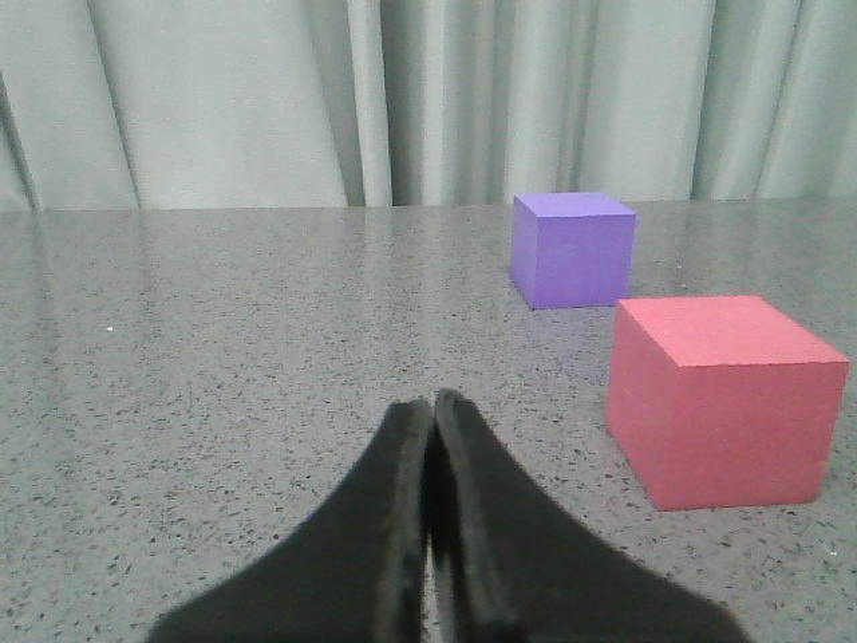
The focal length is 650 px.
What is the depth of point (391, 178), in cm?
66.2
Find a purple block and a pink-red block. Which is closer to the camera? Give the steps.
Purple block: pixel (572, 237), depth ≈ 39.4 cm
Pink-red block: pixel (725, 391), depth ≈ 22.2 cm
Depths: 22.2 < 39.4
Closer: pink-red block
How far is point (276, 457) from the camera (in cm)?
26.7
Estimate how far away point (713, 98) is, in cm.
66.3
